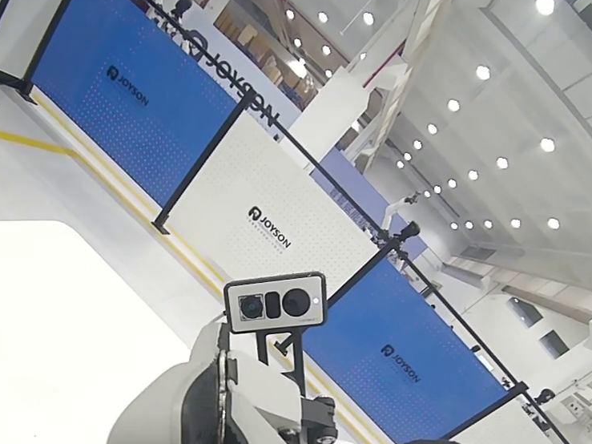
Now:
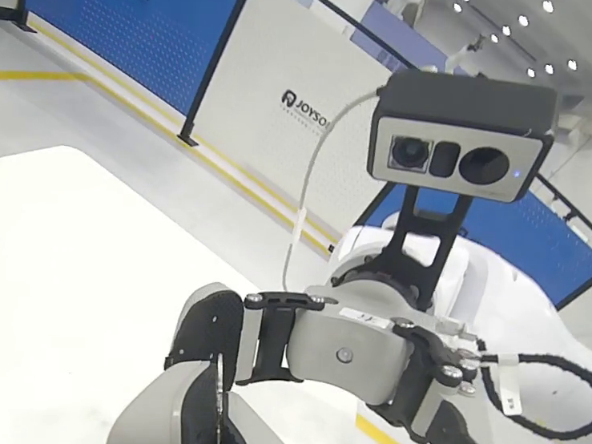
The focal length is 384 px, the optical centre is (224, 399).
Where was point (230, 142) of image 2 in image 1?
[198, 237]
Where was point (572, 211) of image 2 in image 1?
[479, 344]
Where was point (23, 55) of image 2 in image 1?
[20, 121]
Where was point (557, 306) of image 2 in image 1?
[466, 423]
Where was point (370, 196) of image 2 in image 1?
hidden
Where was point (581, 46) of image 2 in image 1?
[496, 210]
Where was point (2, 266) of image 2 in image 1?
out of view
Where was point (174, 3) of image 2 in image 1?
[168, 114]
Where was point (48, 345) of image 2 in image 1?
[20, 404]
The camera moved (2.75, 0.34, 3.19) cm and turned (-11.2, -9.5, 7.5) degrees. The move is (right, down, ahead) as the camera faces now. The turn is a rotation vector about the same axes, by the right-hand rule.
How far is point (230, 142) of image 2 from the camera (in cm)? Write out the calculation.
In image 1: (198, 237)
Lens distortion: small
Corrected for the turn = (198, 237) rotated by (11.2, 9.5, -7.5) degrees = (234, 141)
Disparity in x = 234 - 230 = 4 px, too small to triangulate
Depth ≈ 273.5 cm
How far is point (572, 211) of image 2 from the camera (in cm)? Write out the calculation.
In image 1: (479, 344)
Lens distortion: too large to triangulate
Depth ≈ 226.9 cm
